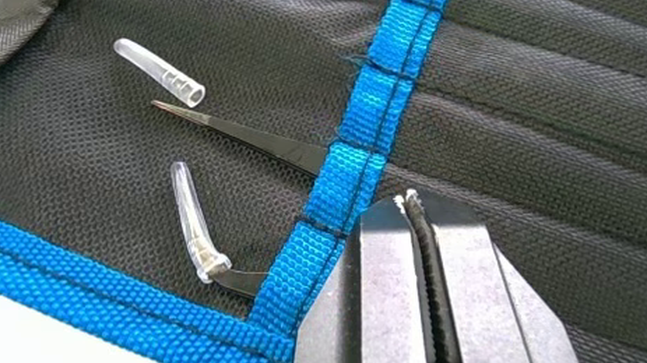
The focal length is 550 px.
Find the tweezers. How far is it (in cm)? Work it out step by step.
Location: (305, 155)
Edge pixels: (159, 108), (321, 162)
Span in the image = √((321 − 159)² + (162 − 108)²) = 171 px
Physical span ≈ 3.9 cm
Distance from the camera = focal length × physical span ÷ span in the image = 550 × 3.9 ÷ 171 = 12.5 cm
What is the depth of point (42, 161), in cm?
11.6
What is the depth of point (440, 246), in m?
0.074
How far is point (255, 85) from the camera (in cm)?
12.6
